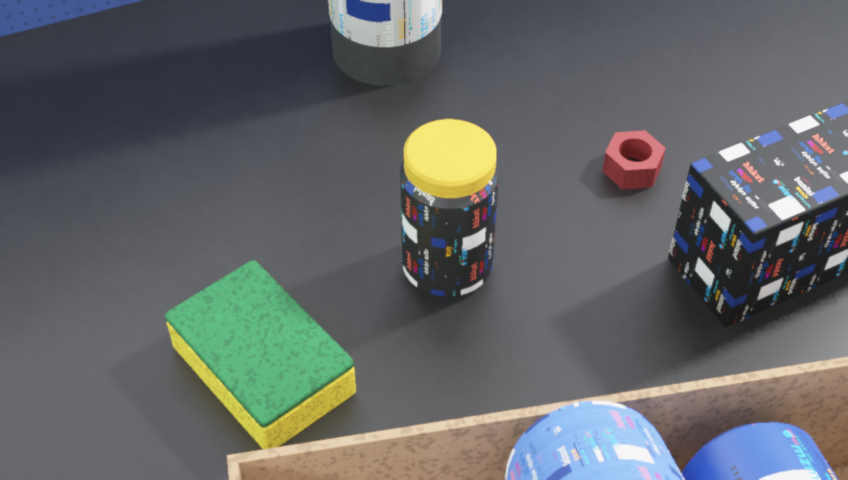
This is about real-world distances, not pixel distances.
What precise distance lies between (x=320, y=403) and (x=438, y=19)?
13.59 inches

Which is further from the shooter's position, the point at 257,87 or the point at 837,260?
the point at 257,87

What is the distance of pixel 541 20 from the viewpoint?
1011 millimetres

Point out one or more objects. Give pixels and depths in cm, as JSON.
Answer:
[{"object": "jar", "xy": [448, 207], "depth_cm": 74.9}, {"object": "sponge", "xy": [261, 354], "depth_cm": 75.0}]

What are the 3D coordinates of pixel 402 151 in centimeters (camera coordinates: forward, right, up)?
(91.3, -1.6, 6.6)

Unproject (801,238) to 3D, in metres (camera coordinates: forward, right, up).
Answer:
(0.766, 0.238, 0.001)

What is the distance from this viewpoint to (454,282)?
806 mm

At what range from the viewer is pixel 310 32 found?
1.002 m

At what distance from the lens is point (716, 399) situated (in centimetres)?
64.5

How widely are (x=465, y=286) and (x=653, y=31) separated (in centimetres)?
32.2

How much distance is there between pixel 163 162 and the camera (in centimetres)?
90.6

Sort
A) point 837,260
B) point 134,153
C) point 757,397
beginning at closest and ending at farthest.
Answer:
point 757,397, point 837,260, point 134,153

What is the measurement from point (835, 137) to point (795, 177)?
0.048 metres

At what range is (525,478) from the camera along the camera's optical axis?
1.950ft

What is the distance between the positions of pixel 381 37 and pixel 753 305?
0.340 meters

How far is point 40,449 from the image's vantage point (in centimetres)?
74.7

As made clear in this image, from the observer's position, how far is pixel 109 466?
2.427ft

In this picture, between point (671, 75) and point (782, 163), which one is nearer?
point (782, 163)
